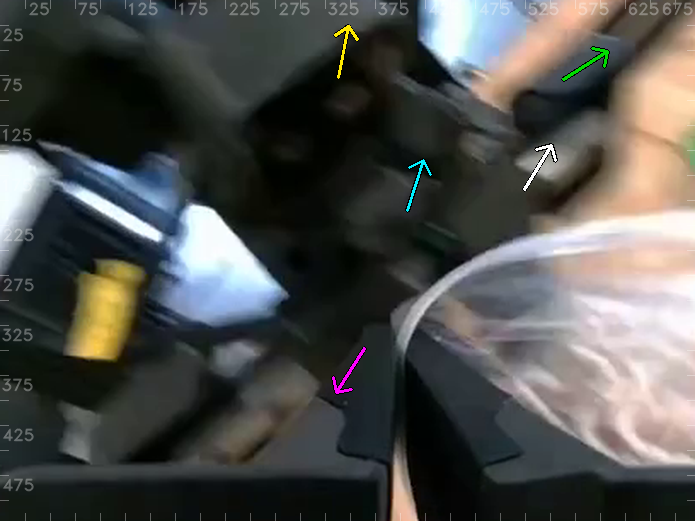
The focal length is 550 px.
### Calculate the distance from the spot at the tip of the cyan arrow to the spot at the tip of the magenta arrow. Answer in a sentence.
They're about 8.9 centimeters apart.

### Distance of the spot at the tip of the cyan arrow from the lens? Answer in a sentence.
It's about 15.0 centimeters away.

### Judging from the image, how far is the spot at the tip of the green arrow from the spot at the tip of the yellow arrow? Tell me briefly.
8.0 centimeters

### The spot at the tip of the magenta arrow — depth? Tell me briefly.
Somewhere near 7.7 centimeters.

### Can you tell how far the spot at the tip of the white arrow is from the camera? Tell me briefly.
Somewhere near 16.8 centimeters.

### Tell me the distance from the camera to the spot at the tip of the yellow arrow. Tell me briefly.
About 11.7 centimeters.

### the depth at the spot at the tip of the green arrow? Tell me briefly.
Depth: 15.2 centimeters.

